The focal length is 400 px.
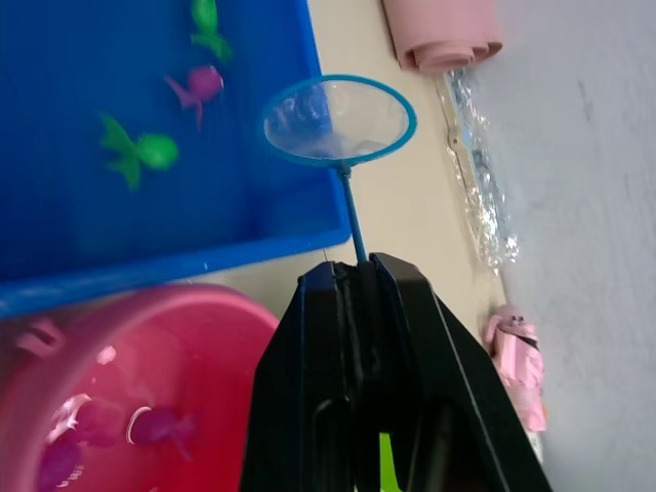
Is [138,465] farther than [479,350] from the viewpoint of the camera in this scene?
Yes

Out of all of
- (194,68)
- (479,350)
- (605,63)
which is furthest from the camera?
(605,63)

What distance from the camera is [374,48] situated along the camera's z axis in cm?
47.5

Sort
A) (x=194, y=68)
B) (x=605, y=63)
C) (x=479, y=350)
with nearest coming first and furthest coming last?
(x=479, y=350) < (x=194, y=68) < (x=605, y=63)

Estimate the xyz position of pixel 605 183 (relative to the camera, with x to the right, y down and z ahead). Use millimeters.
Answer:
(384, -83, 551)

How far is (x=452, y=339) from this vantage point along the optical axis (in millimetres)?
64

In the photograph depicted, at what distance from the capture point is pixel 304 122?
0.193 meters

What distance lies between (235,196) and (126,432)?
0.141m

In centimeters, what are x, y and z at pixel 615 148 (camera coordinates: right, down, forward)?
(38.6, -12.8, 53.3)

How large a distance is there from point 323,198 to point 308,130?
0.044 m

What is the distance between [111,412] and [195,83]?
0.185 m

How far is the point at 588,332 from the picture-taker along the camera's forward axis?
610 millimetres

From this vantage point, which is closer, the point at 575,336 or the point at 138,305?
the point at 138,305

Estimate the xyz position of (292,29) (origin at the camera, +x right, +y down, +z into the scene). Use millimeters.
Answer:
(-21, -127, 235)

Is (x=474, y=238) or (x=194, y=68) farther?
(x=474, y=238)

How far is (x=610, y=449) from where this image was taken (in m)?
0.639

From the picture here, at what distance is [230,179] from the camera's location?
10.01 inches

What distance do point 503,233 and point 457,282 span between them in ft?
0.558

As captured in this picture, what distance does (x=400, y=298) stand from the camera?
0.068 metres

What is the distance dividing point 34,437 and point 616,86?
0.662 meters

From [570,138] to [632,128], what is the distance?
7.1 cm

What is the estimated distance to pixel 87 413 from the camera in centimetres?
16.9

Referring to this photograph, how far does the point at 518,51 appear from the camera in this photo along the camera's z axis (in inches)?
22.30
